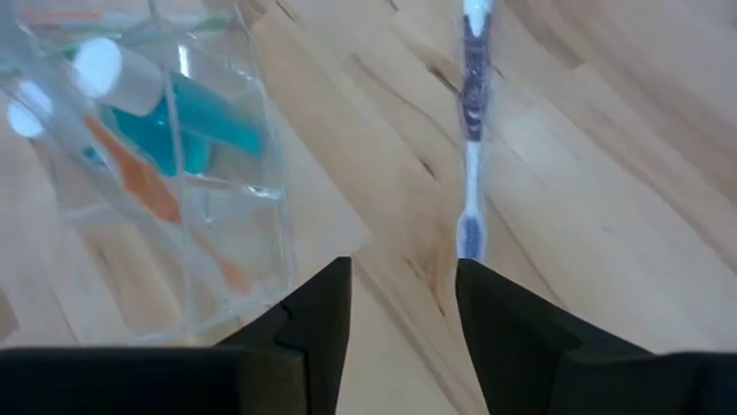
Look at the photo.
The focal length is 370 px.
purple-white toothbrush visible? Yes.
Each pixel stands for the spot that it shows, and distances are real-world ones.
How far do you reckon pixel <460, 93> is from pixel <240, 229>? About 14.8 cm.
